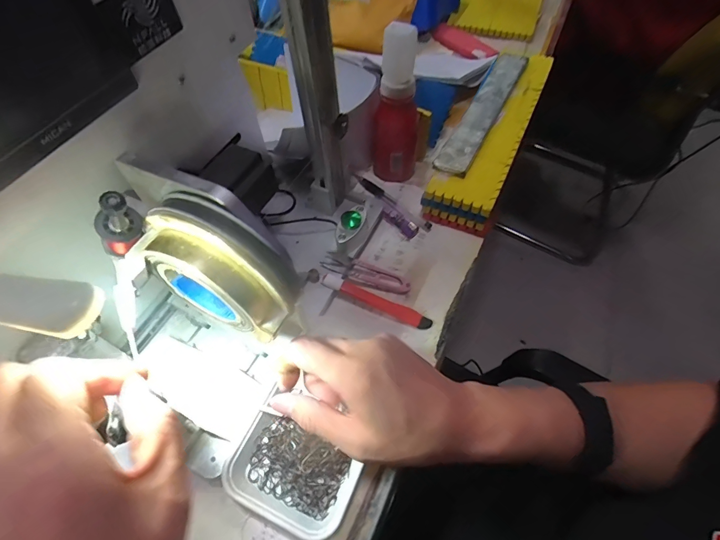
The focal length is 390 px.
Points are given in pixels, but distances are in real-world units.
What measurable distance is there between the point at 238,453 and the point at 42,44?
1.035 ft

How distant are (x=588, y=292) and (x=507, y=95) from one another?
43.16 inches

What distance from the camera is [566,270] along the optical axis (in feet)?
4.44

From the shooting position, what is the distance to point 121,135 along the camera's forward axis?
0.954ft

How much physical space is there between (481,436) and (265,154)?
1.380 feet

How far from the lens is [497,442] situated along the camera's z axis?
0.905ft

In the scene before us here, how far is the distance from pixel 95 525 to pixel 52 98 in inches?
9.33

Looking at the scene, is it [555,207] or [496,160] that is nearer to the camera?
[496,160]

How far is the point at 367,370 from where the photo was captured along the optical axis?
26.8 centimetres

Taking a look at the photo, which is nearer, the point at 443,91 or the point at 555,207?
the point at 443,91

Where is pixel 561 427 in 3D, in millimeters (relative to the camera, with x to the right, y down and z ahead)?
(151, 118, 289)

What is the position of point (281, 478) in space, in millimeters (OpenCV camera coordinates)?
(-68, 181, 334)

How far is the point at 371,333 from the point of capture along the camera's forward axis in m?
0.42

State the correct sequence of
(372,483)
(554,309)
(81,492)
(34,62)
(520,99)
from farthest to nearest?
(554,309) > (520,99) > (372,483) > (34,62) > (81,492)

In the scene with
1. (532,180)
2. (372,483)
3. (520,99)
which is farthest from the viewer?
(532,180)

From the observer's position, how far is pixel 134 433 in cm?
19.2

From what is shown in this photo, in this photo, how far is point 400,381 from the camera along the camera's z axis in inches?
10.69

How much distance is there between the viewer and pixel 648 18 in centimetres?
67.9

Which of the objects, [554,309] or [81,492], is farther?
[554,309]

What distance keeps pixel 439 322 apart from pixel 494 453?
0.514 feet

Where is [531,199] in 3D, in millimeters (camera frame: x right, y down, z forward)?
(560, -231, 1262)

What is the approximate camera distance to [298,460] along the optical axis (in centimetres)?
33.7

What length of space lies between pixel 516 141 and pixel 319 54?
0.928 feet
